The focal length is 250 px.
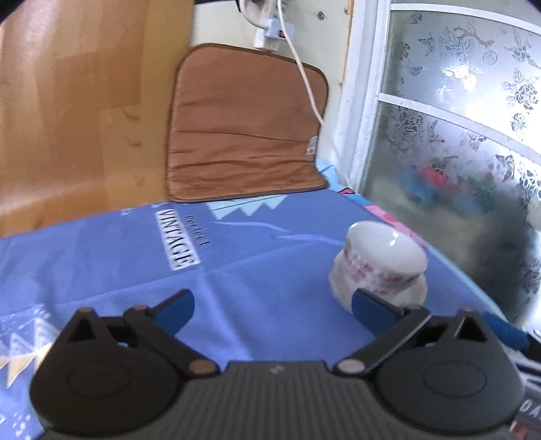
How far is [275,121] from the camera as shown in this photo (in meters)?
0.537

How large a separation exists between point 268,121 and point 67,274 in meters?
0.491

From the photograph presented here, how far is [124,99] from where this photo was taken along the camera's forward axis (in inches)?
14.45

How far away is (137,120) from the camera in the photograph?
40.4 centimetres

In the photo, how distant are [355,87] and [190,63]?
427mm

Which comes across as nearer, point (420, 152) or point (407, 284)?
point (407, 284)

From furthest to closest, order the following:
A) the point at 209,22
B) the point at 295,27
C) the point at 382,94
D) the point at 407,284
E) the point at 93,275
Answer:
the point at 382,94, the point at 295,27, the point at 209,22, the point at 93,275, the point at 407,284

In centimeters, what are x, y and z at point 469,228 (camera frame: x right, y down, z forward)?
(43.4, -0.9, 44.6)

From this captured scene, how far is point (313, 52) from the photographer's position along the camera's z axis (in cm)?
50.6

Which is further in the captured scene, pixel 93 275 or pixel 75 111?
pixel 75 111

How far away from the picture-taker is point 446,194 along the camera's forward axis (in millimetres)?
480

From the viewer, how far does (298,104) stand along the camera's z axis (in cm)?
54.3

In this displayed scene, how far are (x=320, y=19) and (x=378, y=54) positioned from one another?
0.178 m

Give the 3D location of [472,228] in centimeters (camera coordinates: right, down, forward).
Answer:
(43.8, -0.7, 44.0)

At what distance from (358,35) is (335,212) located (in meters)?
0.498

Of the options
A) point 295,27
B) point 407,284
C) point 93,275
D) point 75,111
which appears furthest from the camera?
point 295,27

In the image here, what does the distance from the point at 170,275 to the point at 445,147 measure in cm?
58.2

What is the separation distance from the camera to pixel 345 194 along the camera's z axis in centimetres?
55.5

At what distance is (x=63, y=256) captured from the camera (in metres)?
0.273

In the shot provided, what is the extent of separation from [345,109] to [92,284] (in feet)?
2.251

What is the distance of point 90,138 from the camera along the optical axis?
0.367m

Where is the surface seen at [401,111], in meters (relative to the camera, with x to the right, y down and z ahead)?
(0.311, -0.300, 0.521)

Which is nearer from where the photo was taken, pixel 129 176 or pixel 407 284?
pixel 407 284
